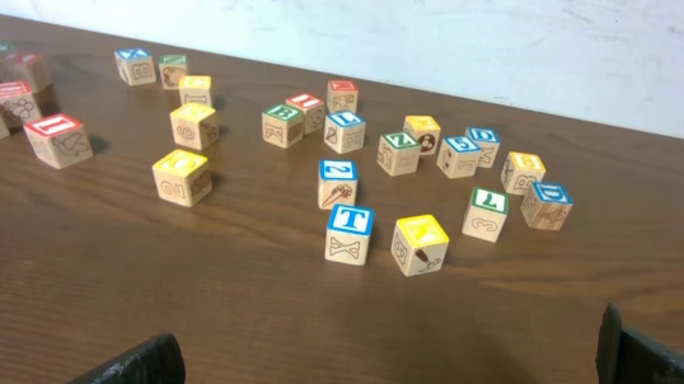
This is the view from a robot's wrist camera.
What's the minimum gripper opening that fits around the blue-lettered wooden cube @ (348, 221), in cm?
2.9 centimetres

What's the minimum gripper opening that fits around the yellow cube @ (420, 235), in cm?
4.3 centimetres

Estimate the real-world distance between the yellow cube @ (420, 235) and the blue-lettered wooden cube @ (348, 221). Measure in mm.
50 millimetres

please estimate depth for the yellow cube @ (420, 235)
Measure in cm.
28.6 centimetres

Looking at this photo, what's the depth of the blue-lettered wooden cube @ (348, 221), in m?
0.286 metres

